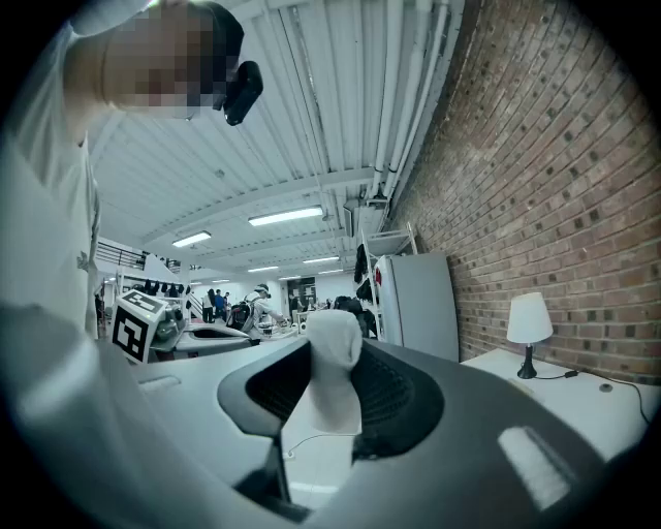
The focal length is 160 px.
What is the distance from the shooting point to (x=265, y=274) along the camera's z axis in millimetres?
4289

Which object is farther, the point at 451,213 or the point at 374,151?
the point at 374,151

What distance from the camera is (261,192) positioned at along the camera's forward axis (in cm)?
212.5

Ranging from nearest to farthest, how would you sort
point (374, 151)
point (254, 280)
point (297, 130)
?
point (297, 130) → point (374, 151) → point (254, 280)

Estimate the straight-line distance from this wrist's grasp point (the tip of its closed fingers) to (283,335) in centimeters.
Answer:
225.6

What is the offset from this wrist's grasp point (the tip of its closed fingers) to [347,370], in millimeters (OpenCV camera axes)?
(17, 17, -16)

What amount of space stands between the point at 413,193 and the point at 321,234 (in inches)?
96.69

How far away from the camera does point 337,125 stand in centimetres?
136.4

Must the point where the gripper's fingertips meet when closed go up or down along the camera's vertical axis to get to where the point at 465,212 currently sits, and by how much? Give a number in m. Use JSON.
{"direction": "up", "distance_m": 0.421}

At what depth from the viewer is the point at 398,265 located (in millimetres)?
1175

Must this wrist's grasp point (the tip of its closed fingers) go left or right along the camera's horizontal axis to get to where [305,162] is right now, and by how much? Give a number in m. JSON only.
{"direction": "left", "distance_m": 0.351}

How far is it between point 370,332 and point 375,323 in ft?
0.829

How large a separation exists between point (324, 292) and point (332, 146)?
347.4 centimetres

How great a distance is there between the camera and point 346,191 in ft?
8.143

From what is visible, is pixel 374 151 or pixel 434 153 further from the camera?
pixel 374 151

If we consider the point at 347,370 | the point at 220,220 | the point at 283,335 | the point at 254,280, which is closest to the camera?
the point at 347,370

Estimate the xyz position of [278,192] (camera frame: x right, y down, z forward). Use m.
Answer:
(-0.782, -1.021, 2.085)

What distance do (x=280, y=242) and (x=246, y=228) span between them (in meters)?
0.915

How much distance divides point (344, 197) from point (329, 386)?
2.818 m

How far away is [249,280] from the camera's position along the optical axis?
4286mm

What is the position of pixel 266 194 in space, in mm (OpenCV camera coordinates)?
(-966, -1012, 2104)

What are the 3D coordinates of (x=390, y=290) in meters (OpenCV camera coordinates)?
(0.448, 0.212, 1.150)

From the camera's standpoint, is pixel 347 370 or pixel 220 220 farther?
pixel 220 220

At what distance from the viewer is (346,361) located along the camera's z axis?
3.59 inches

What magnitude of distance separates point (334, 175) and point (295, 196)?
77.9 cm

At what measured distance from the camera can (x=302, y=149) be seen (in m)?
1.630

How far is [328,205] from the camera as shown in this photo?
277.2cm
